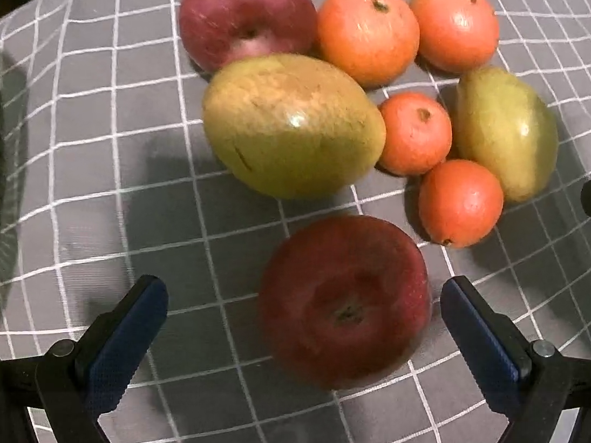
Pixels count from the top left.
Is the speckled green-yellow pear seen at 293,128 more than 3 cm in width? yes
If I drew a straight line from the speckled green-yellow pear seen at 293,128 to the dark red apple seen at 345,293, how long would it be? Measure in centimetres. around 5.9 cm
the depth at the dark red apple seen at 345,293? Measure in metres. around 0.103 m
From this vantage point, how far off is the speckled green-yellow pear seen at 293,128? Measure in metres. around 0.114 m
